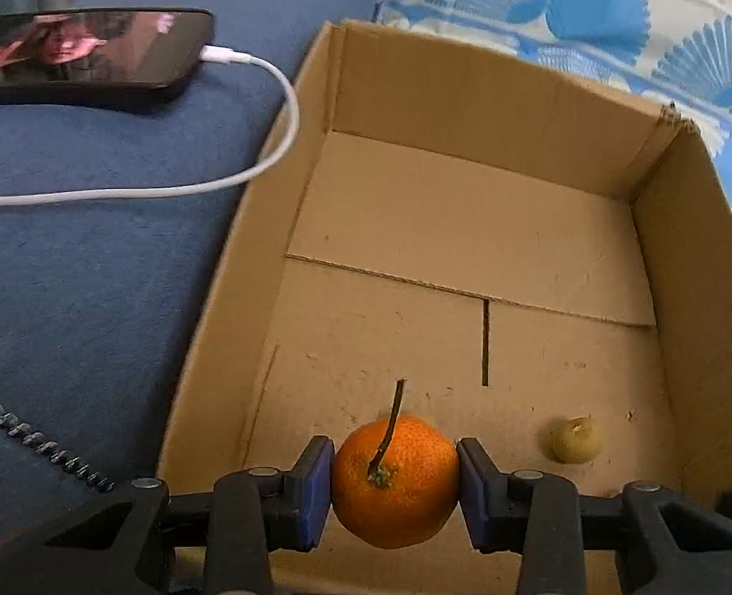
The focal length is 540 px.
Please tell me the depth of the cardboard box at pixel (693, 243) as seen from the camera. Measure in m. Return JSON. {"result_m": 0.321}
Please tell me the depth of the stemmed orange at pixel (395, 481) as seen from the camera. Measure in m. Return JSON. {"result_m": 0.123}
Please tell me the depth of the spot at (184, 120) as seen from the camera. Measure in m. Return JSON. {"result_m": 0.232}
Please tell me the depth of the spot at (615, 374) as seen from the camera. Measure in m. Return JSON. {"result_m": 0.326}
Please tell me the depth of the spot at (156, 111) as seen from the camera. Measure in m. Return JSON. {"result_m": 0.228}
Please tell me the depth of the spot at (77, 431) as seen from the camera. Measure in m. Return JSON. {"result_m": 0.171}
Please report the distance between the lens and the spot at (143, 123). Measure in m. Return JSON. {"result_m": 0.221}
